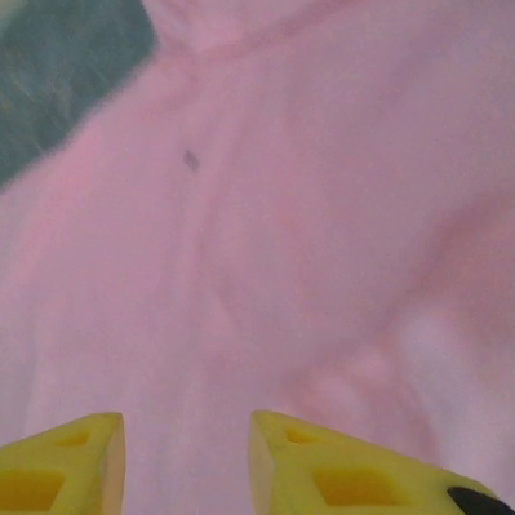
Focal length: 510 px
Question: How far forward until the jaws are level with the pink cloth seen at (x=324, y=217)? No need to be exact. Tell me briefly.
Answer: The pink cloth: 5 inches.

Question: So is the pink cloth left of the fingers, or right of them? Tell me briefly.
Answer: Hmm, right.

